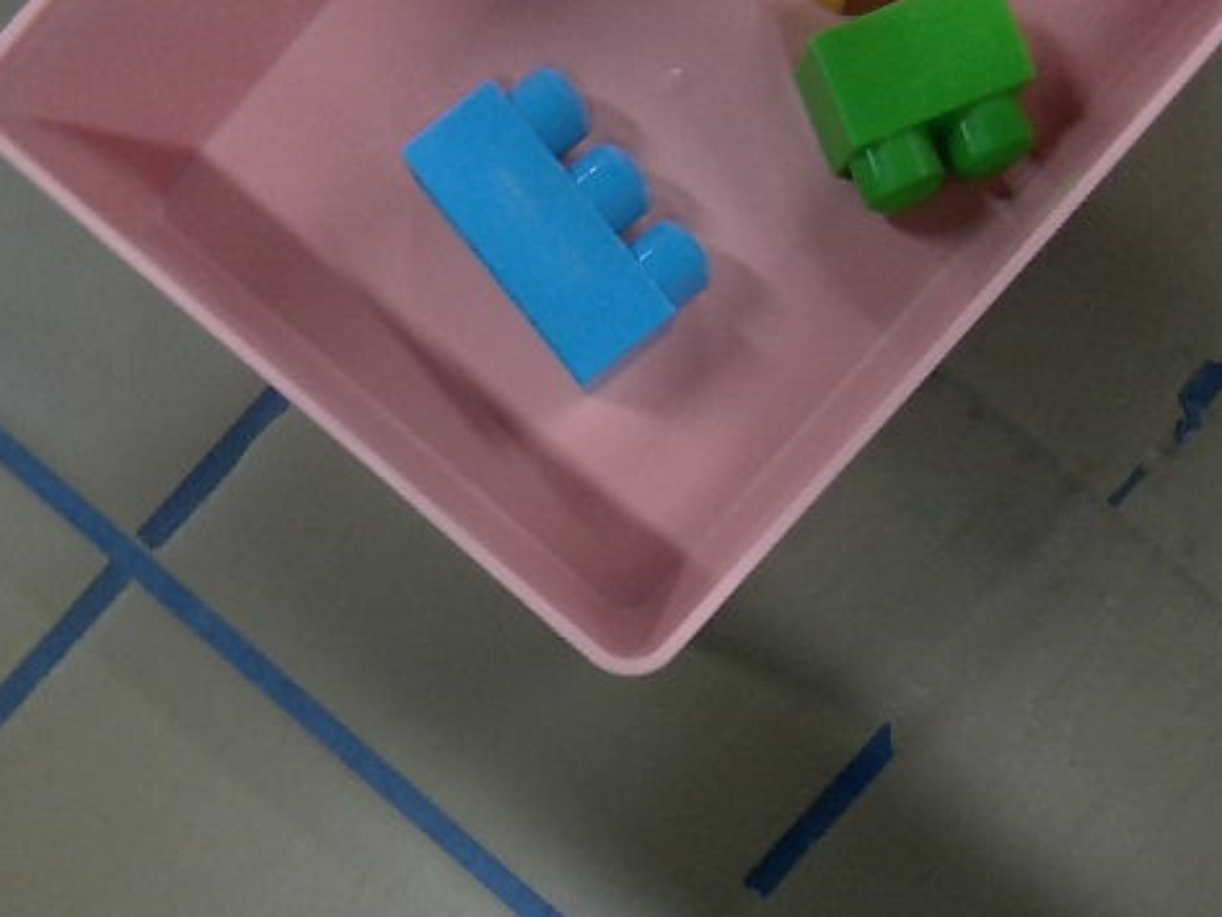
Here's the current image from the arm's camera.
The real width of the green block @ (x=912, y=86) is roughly 2.7 inches.
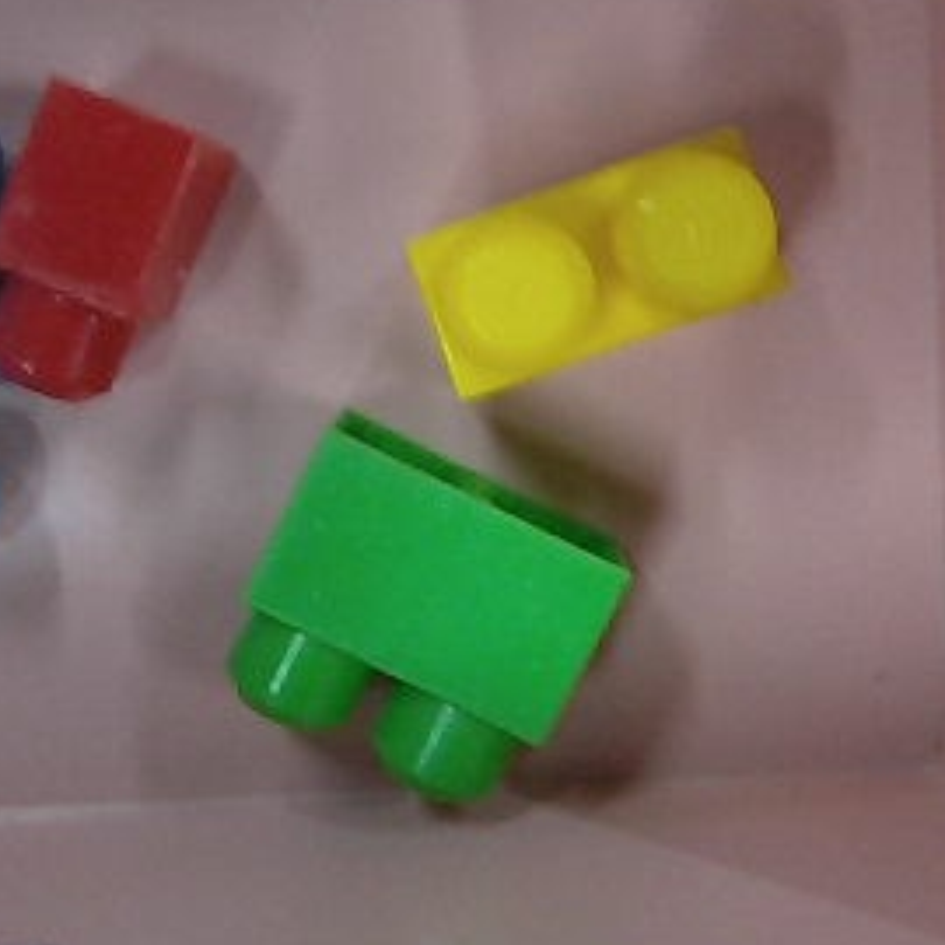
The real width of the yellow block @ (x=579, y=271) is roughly 1.2 inches.
